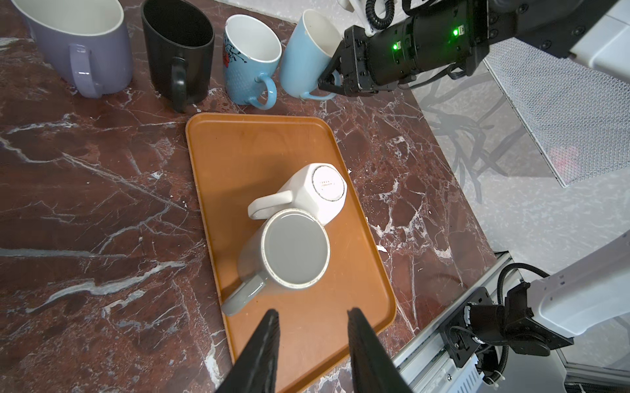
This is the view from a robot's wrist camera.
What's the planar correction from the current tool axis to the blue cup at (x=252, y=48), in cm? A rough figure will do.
9 to the left, then 13 up
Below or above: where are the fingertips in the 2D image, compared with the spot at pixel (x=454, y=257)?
below
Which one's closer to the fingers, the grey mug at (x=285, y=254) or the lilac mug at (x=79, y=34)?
grey mug
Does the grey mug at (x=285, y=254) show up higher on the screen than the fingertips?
yes
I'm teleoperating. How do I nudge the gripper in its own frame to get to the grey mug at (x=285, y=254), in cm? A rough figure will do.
3 to the left, then 6 down, then 11 forward
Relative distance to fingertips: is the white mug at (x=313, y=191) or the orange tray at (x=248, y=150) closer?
white mug
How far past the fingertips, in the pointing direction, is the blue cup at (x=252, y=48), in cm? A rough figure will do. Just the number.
36
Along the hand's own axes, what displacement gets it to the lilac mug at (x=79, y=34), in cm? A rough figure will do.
24 to the left, then 12 up, then 21 forward
